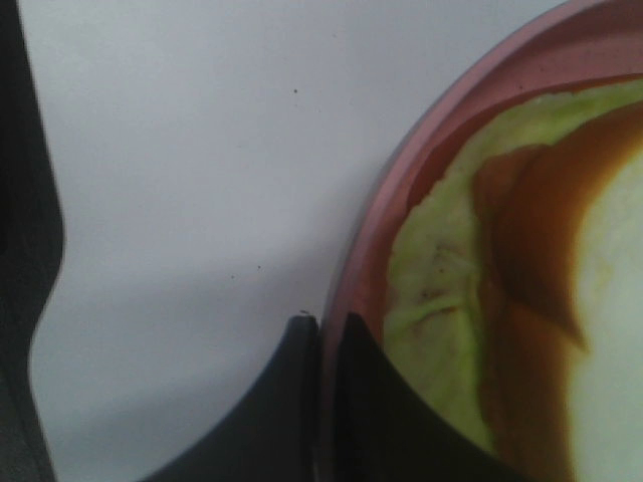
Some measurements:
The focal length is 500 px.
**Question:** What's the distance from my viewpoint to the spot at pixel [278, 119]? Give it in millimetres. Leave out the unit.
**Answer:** 222

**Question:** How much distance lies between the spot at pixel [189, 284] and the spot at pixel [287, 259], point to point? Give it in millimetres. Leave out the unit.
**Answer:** 44

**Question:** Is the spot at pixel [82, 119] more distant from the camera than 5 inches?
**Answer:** Yes.

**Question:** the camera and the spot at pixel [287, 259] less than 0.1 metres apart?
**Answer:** No.

